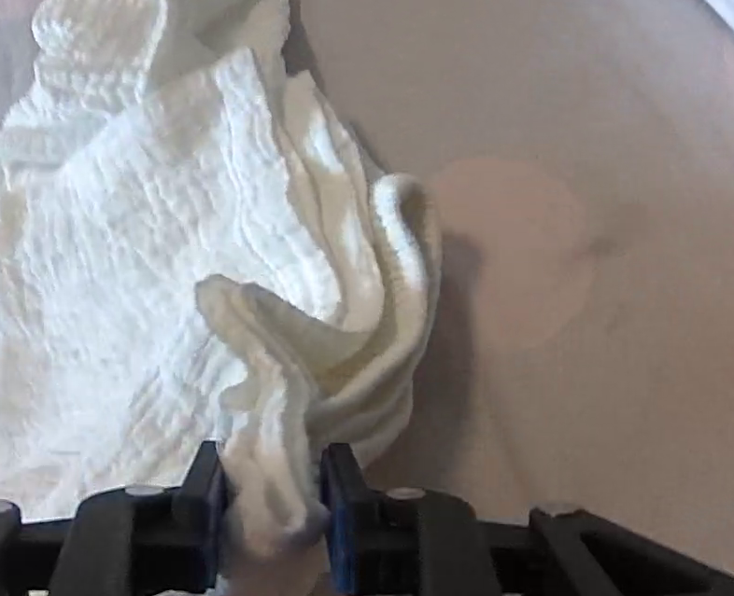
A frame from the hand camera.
The spot at pixel (475, 552) has a depth from the camera of 3.2 inches.
The spot at pixel (504, 450) lies at roughly 8.4 inches from the camera.
Between the spot at pixel (731, 555) and the spot at pixel (628, 48), the lens is nearest to the spot at pixel (731, 555).
